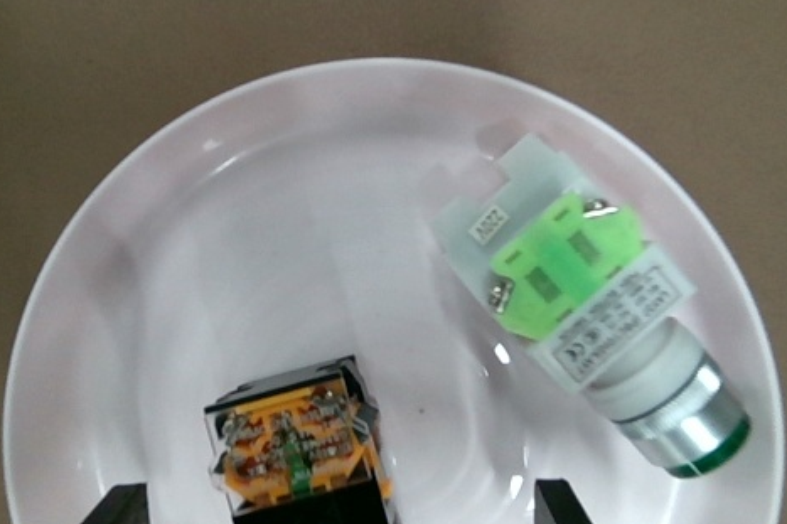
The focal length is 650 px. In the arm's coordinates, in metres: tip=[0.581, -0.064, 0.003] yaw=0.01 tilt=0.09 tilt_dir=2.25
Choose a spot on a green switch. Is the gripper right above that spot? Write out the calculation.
Green switch: pixel (592, 309)
Going straight down, the gripper lands at: (341, 492)
Gap right in the picture ≈ 0.056 m
Gap up in the picture ≈ 0.049 m
Picture right, in the arm's axes = (cos(yaw), sin(yaw)) = (cos(0.01), sin(0.01)) = (1.000, 0.010)
Picture up, in the arm's axes = (-sin(yaw), cos(yaw)) = (-0.010, 1.000)
Move = gap right * picture right + gap up * picture up = 0.056 * (1.000, 0.010) + 0.049 * (-0.010, 1.000) = (0.056, 0.050) m
Target = tip + move = (0.581, -0.064) + (0.056, 0.050) = (0.637, -0.014) m
Length of the move = sqrt(0.056^2 + 0.050^2) = 0.075 m
Lined up (within 0.02 m)? 0.075 >= 0.02, so no
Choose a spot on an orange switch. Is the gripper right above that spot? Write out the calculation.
Orange switch: pixel (300, 477)
Going straight down, the gripper lands at: (341, 492)
Gap right in the picture ≈ -0.007 m
Gap up in the picture ≈ 0.012 m
Picture right, in the arm's axes = (cos(yaw), sin(yaw)) = (cos(0.01), sin(0.01)) = (1.000, 0.010)
Picture up, in the arm's axes = (-sin(yaw), cos(yaw)) = (-0.010, 1.000)
Move = gap right * picture right + gap up * picture up = -0.007 * (1.000, 0.010) + 0.012 * (-0.010, 1.000) = (-0.007, 0.012) m
Target = tip + move = (0.581, -0.064) + (-0.007, 0.012) = (0.574, -0.052) m
Length of the move = sqrt((-0.007)^2 + 0.012^2) = 0.014 m
Lined up (within 0.02 m)? 0.014 < 0.02, so yes
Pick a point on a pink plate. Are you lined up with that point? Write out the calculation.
Pink plate: pixel (147, 221)
Going straight down, the gripper lands at: (341, 492)
Gap right in the picture ≈ -0.048 m
Gap up in the picture ≈ 0.069 m
Picture right, in the arm's axes = (cos(yaw), sin(yaw)) = (cos(0.01), sin(0.01)) = (1.000, 0.010)
Picture up, in the arm's axes = (-sin(yaw), cos(yaw)) = (-0.010, 1.000)
Move = gap right * picture right + gap up * picture up = -0.048 * (1.000, 0.010) + 0.069 * (-0.010, 1.000) = (-0.049, 0.069) m
Target = tip + move = (0.581, -0.064) + (-0.049, 0.069) = (0.532, 0.005) m
Length of the move = sqrt((-0.049)^2 + 0.069^2) = 0.085 m
Lined up (within 0.02 m)? 0.085 >= 0.02, so no
